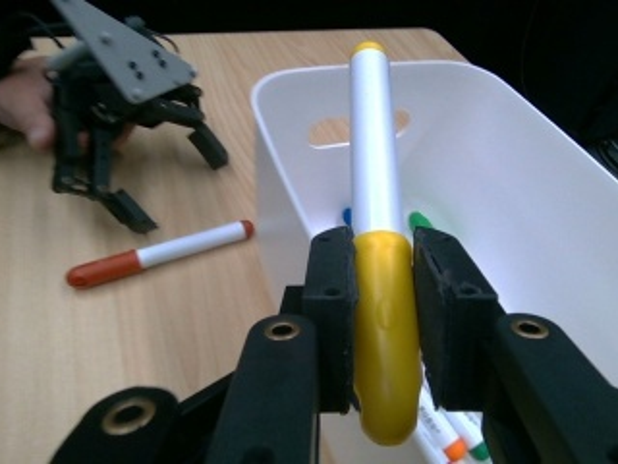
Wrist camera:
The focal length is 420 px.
Query: depth of the yellow marker @ column 379, row 223
A rough figure will do. Say it as you would aloud.
Result: One hundred fifteen millimetres.
Query: checking depth order, point column 564, row 72 or point column 37, row 289 nearer the camera?
Result: Point column 37, row 289.
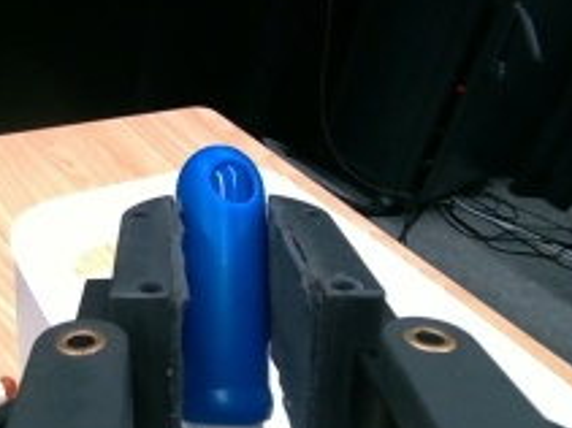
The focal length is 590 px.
Query: depth of the blue-capped marker @ column 226, row 285
A rough figure will do. Say it as you would aloud.
Result: Ninety-nine millimetres.
Query: checking depth order, point column 52, row 153 or point column 42, row 20 nearer the camera?
Result: Point column 52, row 153.
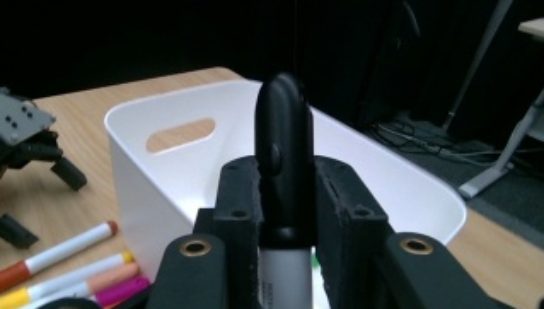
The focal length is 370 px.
Query: depth of the black-capped marker @ column 283, row 152
A rough figure will do. Say it as you would aloud.
Result: Ninety-eight millimetres.
Query: checking depth order, point column 476, row 137 or point column 515, row 304 nearer the camera?
Result: Point column 515, row 304.
